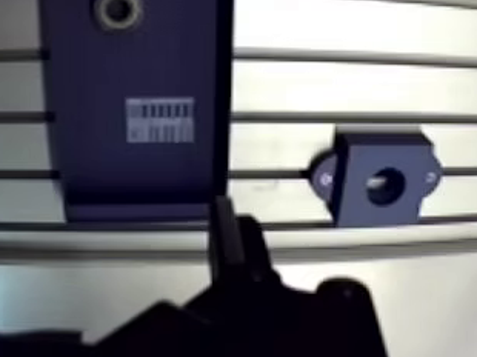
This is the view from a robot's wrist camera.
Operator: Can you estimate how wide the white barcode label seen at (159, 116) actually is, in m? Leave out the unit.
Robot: 0.033
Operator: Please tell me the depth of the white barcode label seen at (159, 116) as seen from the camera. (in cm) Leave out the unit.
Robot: 44.3
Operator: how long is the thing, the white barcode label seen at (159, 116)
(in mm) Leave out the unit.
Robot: 50
